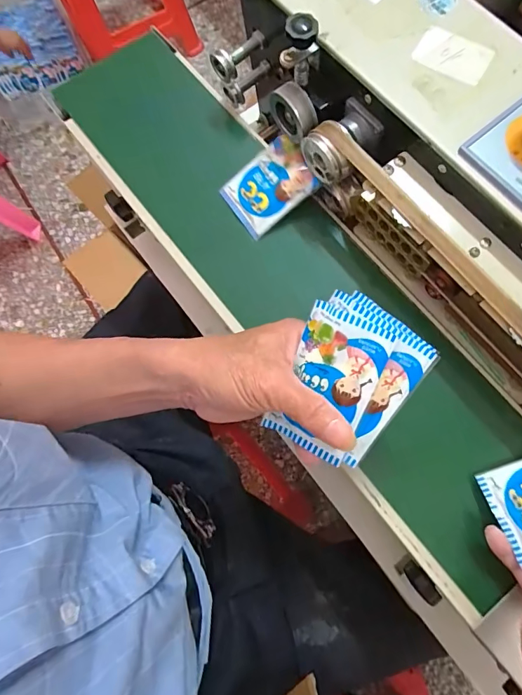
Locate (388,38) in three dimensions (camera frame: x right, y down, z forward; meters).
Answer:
(0.112, -0.270, 0.327)

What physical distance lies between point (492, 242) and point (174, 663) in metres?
0.38

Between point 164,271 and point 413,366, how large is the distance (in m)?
0.44

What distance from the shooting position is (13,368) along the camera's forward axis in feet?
1.11

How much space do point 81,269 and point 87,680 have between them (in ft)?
3.33

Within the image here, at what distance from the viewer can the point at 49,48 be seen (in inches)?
57.69

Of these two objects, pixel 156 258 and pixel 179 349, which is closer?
pixel 179 349

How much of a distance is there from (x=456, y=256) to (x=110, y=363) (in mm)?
276

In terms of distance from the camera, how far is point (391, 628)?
517mm

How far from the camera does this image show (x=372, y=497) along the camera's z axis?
0.36 m

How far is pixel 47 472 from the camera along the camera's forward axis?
0.936 feet

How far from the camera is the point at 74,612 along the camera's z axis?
0.825ft

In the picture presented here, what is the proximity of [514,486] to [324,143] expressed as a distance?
1.067 ft

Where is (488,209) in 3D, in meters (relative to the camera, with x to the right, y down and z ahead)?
(0.186, -0.114, 0.310)

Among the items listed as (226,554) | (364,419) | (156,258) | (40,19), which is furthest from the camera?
(40,19)

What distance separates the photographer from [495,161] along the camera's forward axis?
289mm

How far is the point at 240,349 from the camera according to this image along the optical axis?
0.29 metres

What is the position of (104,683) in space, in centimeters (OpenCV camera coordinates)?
(-7.9, 17.5, 24.9)

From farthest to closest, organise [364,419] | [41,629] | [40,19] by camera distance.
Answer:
[40,19] → [364,419] → [41,629]

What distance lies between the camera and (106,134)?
71.7 cm

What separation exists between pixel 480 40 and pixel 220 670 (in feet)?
2.06

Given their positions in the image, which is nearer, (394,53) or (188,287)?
(394,53)

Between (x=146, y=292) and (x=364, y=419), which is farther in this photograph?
(x=146, y=292)
